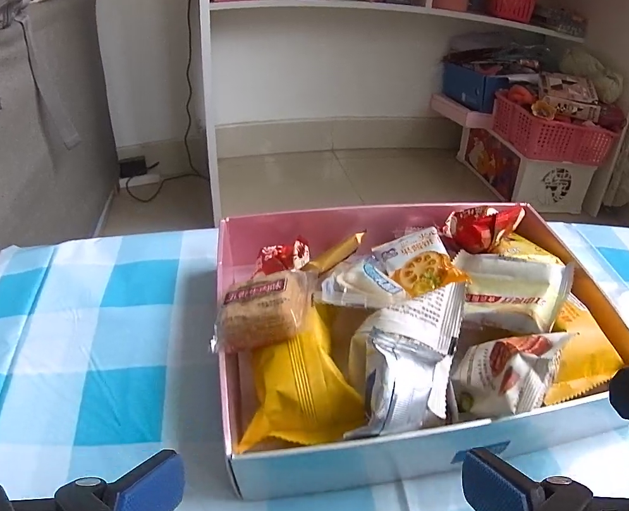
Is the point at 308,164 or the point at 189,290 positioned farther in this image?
the point at 308,164

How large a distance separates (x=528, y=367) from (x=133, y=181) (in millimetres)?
1108

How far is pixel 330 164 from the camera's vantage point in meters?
1.260

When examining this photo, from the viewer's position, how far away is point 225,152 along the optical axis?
4.146ft

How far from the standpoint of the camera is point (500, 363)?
0.716 feet

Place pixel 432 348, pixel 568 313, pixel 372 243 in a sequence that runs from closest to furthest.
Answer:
pixel 432 348 < pixel 568 313 < pixel 372 243

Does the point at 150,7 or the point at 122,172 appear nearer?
the point at 150,7

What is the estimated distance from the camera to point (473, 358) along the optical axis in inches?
9.19

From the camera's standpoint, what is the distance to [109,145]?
1.021 m

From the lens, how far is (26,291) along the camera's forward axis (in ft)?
1.084

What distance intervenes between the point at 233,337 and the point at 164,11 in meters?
1.019

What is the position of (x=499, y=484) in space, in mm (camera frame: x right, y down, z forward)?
(46, 54, 99)

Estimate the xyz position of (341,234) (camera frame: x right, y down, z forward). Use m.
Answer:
(0.020, -0.016, 0.360)

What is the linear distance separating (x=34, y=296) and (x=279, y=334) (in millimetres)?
223

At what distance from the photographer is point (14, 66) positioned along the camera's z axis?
0.493 m

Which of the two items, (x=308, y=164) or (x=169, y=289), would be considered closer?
(x=169, y=289)

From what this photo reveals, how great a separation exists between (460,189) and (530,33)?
1.713 ft

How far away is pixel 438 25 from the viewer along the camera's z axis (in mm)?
1171

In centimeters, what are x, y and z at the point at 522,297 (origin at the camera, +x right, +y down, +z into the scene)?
(12.4, 2.2, 26.3)

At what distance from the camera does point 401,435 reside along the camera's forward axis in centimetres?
19.6

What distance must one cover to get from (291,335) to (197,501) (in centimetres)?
9.8

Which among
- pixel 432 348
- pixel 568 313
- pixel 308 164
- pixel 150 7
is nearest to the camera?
pixel 432 348

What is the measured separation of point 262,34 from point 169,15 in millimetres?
241
